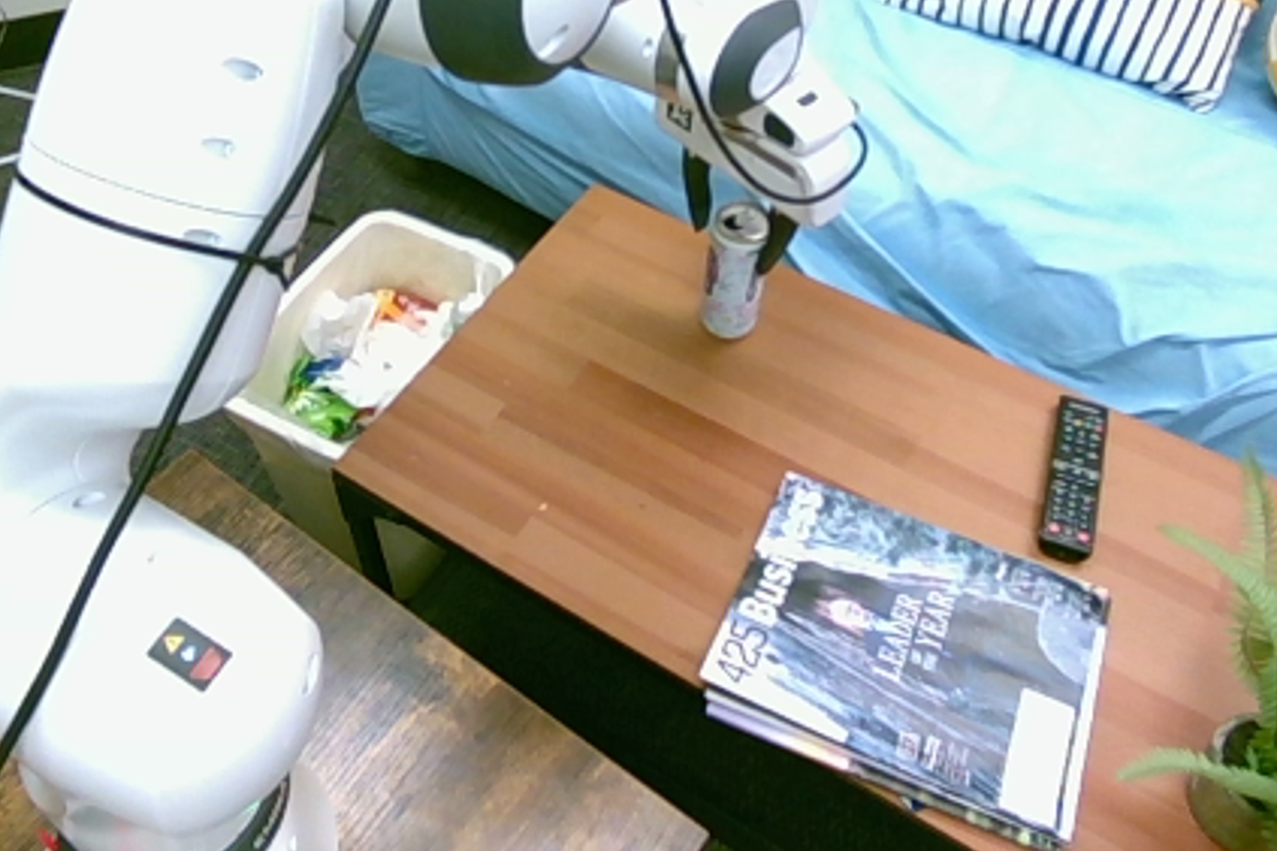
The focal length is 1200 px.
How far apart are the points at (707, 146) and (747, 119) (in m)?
0.10
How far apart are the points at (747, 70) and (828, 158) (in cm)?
15.2
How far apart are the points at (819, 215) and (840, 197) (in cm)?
2.5
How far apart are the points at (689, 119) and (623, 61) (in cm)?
19.6
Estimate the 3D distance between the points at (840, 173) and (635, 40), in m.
0.22
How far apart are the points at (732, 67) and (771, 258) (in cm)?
27.6
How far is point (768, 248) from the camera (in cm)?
106.2
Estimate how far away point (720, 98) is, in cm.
84.7
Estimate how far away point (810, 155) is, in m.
0.95
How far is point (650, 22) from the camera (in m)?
0.85
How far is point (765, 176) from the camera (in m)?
1.01
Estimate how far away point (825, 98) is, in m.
0.95
